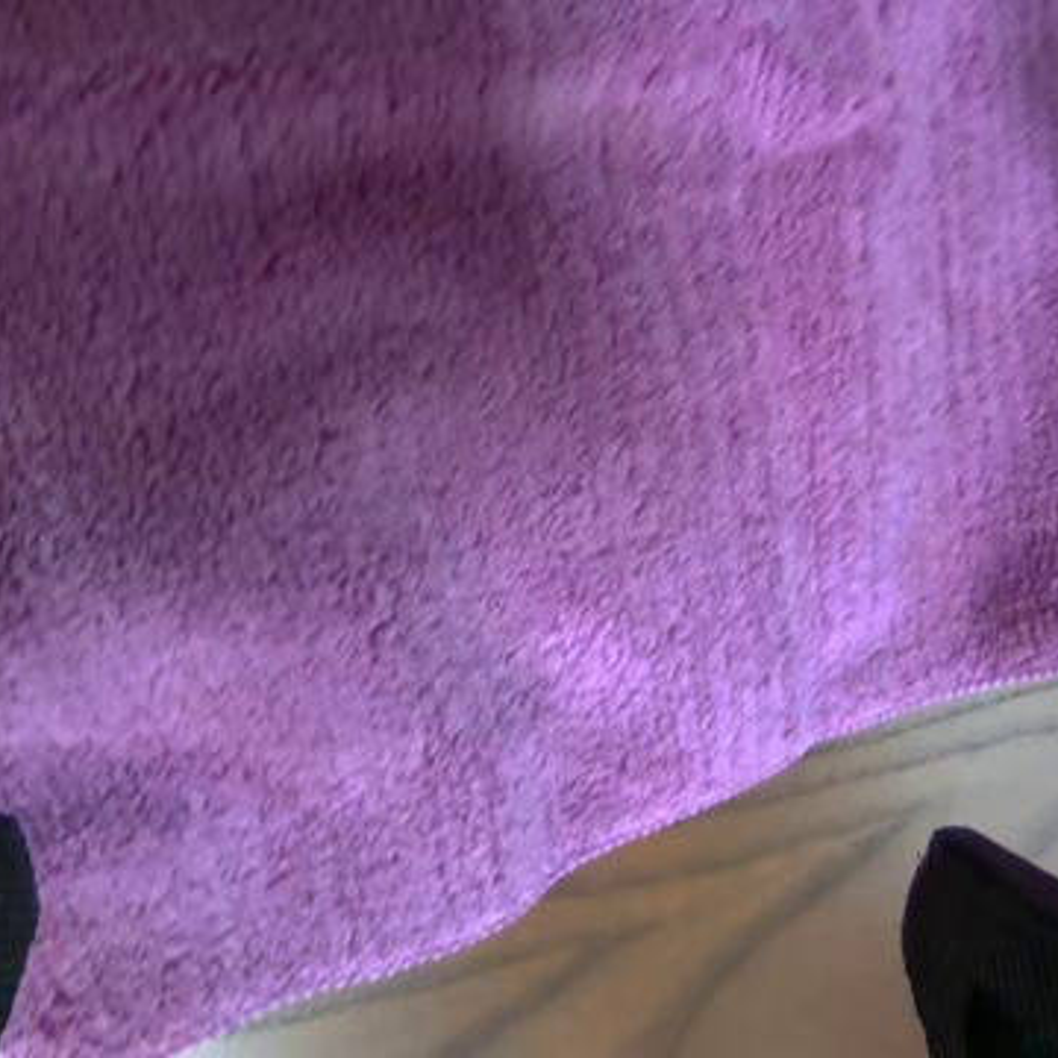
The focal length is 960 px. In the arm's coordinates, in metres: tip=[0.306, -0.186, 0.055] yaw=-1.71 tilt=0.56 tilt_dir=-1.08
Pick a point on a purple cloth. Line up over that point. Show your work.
Purple cloth: at (427, 412)
Spot straight below the gripper: (283, 701)
Gap right in the image ≈ 0.025 m
Gap up in the image ≈ 0.045 m
Image right, in the arm's axes = (cos(yaw), sin(yaw)) = (cos(-1.71), sin(-1.71)) = (-0.139, -0.990)
Image up, in the arm's axes = (-sin(yaw), cos(yaw)) = (0.990, -0.139)
Move = gap right × image right + gap up × image up = 0.025 × (-0.139, -0.990) + 0.045 × (0.990, -0.139) = (0.041, -0.031) m
Goal = tip + move = (0.306, -0.186) + (0.041, -0.031) = (0.347, -0.217) m
Distance to move = √(0.041² + (-0.031)²) = 0.051 m
Lined up before moving (within 0.02 m)? 0.051 ≥ 0.02, so no
